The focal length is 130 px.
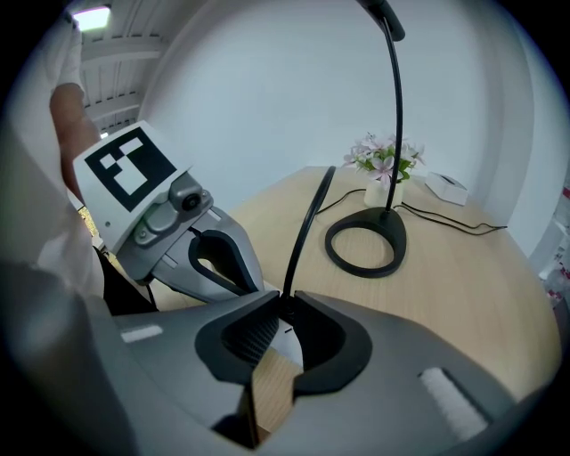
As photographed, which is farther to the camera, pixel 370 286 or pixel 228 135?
pixel 228 135

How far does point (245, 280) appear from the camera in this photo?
0.127 m

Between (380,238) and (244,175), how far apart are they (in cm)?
113.8

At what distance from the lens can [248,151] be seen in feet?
3.209

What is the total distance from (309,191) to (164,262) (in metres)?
0.469

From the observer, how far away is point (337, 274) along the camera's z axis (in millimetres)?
193

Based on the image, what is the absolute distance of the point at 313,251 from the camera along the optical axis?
240 mm

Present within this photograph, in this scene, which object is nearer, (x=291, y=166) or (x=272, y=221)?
(x=272, y=221)

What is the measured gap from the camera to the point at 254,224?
0.342 metres

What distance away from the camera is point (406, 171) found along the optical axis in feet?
0.791

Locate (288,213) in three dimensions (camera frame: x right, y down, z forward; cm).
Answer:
(0.7, -3.5, 36.7)

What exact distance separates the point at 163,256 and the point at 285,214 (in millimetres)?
300

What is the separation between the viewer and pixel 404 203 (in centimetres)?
32.6

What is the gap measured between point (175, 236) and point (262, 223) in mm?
245

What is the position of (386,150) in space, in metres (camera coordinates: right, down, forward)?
(0.216, -0.162, 0.226)

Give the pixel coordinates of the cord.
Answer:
[307, 227]

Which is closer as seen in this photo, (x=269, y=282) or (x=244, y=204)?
(x=269, y=282)

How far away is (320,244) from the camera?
0.826 ft
